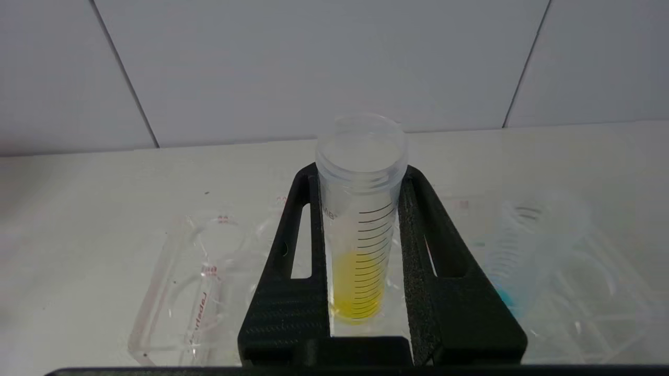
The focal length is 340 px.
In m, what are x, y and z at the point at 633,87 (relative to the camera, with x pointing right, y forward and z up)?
(0.331, 0.366, 0.107)

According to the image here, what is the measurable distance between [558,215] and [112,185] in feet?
1.406

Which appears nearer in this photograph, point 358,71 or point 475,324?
point 475,324

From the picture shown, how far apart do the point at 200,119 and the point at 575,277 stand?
0.374 m

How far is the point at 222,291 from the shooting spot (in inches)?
9.82

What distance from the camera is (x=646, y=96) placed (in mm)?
375

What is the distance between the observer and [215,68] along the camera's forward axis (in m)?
0.330

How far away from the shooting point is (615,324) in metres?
0.224

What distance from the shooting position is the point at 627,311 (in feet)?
0.757

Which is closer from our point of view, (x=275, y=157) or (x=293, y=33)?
(x=293, y=33)

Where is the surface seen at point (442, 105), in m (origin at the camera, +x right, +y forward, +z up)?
(0.123, 0.370, 0.088)

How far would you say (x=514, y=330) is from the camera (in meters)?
0.066

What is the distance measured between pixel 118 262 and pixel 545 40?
43.6 cm

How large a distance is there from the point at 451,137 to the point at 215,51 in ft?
0.874

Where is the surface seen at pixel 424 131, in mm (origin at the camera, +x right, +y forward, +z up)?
(108, 392, 63)

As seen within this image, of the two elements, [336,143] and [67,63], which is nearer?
[336,143]

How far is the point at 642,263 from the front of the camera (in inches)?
10.16

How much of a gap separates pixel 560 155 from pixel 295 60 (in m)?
0.296

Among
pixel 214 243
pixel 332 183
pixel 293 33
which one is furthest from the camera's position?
pixel 293 33

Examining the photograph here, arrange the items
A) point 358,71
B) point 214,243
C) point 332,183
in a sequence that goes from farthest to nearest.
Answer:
point 358,71 > point 214,243 > point 332,183

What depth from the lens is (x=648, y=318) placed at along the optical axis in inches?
8.93

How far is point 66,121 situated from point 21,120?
0.046 metres

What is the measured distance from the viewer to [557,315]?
23.0cm
